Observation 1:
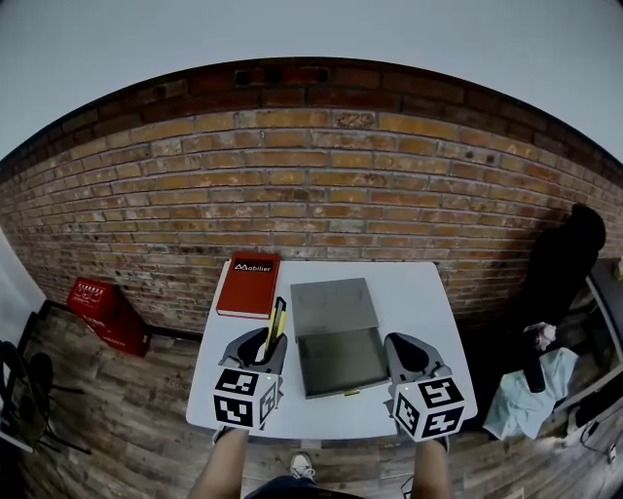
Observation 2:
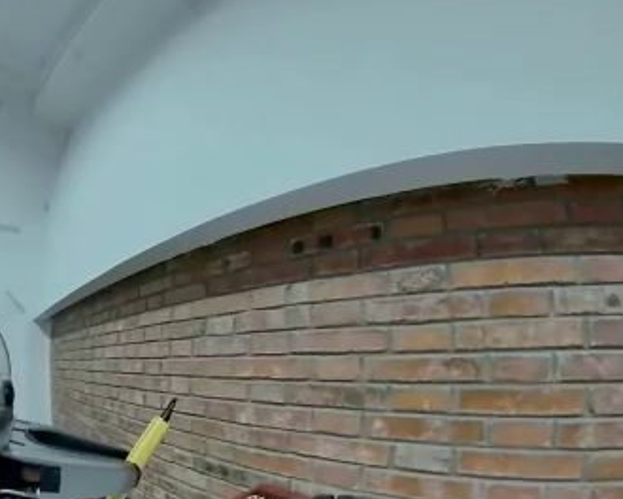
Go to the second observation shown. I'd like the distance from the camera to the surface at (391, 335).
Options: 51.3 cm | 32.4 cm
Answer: 51.3 cm
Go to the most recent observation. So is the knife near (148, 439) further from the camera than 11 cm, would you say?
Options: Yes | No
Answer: Yes
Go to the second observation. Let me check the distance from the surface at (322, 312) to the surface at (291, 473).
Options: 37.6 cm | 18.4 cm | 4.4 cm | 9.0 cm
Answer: 37.6 cm
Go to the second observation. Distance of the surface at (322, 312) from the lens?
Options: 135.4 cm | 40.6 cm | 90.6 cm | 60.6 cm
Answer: 60.6 cm
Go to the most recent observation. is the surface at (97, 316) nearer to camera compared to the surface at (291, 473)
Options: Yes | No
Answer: No
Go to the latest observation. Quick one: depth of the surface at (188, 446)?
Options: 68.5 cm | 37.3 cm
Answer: 68.5 cm
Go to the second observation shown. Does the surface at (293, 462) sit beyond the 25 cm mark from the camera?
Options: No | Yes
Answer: Yes
